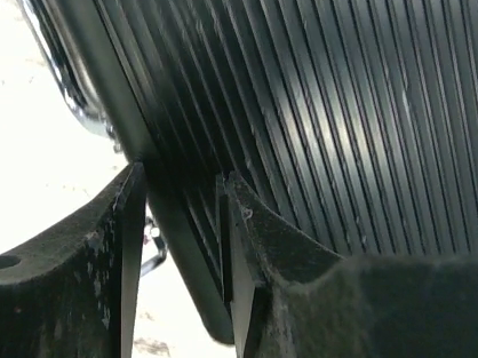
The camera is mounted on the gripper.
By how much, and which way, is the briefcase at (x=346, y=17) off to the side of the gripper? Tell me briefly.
For the briefcase at (x=346, y=17): 49 mm right.
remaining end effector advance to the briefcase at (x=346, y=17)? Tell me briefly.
About 27 mm.
